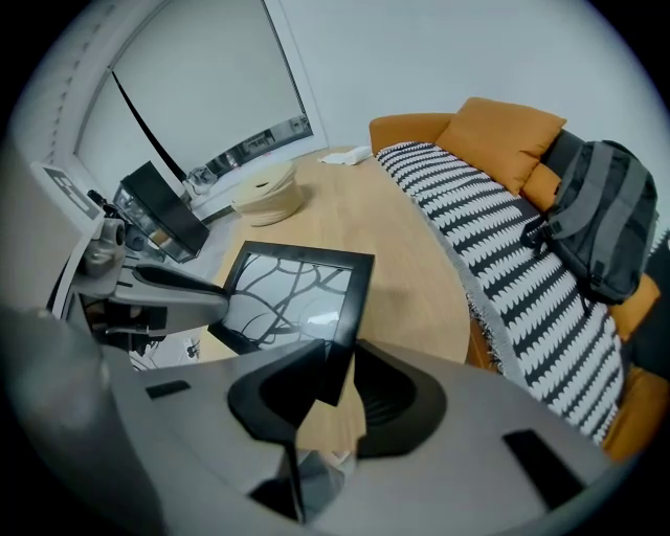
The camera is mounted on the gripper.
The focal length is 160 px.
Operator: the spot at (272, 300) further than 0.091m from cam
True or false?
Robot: True
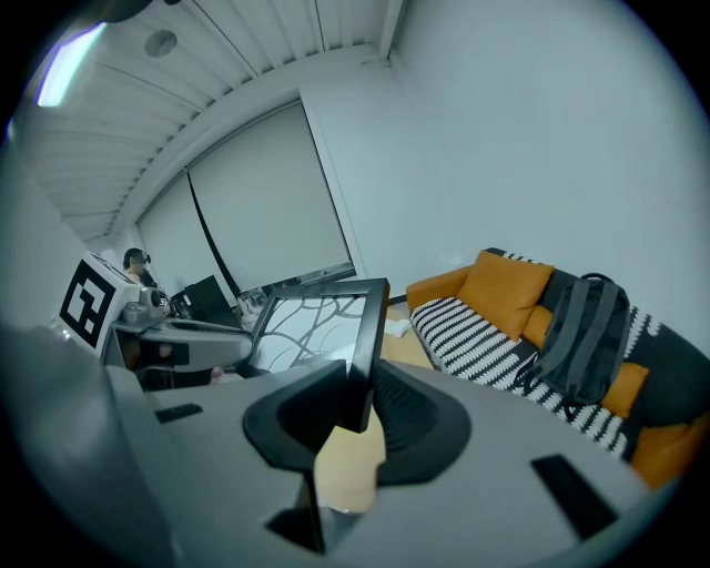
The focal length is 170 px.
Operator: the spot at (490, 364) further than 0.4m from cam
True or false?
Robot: True
